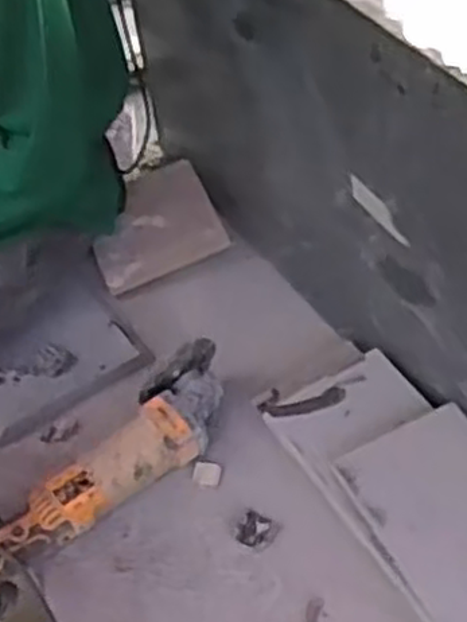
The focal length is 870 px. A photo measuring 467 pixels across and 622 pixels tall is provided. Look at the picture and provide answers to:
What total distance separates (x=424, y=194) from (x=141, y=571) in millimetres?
465

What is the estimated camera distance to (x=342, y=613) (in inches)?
32.00

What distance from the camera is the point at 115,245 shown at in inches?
48.46

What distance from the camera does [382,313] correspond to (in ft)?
3.141

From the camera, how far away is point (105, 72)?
3.662ft

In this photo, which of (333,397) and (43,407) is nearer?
(333,397)

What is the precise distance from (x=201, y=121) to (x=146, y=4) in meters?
0.164

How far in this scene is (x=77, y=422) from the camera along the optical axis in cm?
105.4

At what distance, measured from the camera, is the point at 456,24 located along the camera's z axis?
0.748m

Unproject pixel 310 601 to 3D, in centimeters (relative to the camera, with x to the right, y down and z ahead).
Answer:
(7.6, 28.9, 82.9)

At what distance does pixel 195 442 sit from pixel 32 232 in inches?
13.57

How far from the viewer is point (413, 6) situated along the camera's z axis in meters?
0.768

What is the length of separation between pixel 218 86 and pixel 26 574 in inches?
26.12

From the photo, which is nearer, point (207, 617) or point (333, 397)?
point (207, 617)

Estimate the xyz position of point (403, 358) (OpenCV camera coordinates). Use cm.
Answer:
(18.8, 5.4, 95.3)

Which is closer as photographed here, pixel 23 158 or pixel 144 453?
pixel 144 453

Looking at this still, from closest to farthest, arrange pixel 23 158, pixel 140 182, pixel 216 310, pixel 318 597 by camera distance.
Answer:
pixel 318 597 → pixel 23 158 → pixel 216 310 → pixel 140 182

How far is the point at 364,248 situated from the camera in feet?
3.076

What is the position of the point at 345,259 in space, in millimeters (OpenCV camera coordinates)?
(129, -56, 1003)

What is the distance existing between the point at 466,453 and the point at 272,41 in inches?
18.33

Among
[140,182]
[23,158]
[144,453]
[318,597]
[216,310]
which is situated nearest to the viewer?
[318,597]

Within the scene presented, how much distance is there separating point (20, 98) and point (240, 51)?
24.8 centimetres

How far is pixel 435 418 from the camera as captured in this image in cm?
88.2
